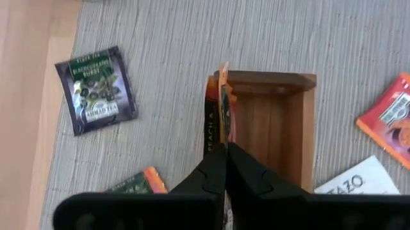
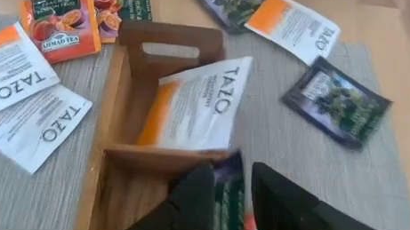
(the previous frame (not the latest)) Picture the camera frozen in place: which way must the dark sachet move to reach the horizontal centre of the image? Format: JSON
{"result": "right"}
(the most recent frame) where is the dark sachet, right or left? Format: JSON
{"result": "right"}
